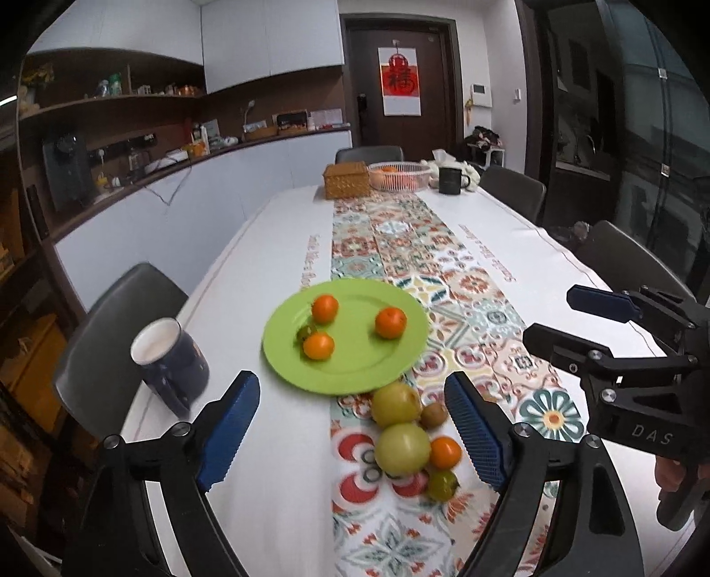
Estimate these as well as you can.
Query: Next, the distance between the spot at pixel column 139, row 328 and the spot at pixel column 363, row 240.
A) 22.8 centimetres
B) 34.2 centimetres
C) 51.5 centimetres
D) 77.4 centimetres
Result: C) 51.5 centimetres
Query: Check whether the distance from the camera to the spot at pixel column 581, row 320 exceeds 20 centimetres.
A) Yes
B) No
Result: A) Yes
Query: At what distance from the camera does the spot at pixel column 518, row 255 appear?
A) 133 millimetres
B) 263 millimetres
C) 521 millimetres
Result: C) 521 millimetres
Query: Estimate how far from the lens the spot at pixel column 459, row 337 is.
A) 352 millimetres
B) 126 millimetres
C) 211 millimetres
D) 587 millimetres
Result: A) 352 millimetres
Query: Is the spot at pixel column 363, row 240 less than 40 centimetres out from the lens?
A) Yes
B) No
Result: B) No
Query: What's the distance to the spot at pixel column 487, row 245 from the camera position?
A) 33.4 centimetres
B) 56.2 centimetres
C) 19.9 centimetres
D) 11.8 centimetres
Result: B) 56.2 centimetres
